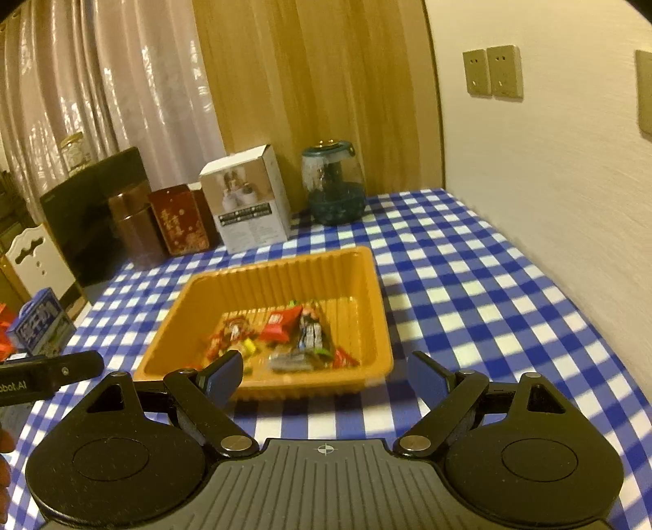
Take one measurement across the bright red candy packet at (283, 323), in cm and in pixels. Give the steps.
Physical size ≈ 3.5 cm
Edges: (269, 316), (294, 328)
Apparent size = √((294 − 269)² + (328 − 316)²) = 28 px
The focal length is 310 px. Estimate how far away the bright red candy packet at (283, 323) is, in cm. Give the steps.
Depth = focal length × physical size ÷ apparent size = 310 × 3.5 ÷ 28 = 38.8 cm
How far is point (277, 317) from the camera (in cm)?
37.6
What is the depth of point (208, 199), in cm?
54.9
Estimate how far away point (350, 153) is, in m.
0.548
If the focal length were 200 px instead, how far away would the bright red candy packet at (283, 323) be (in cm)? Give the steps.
Depth = focal length × physical size ÷ apparent size = 200 × 3.5 ÷ 28 = 25.0 cm
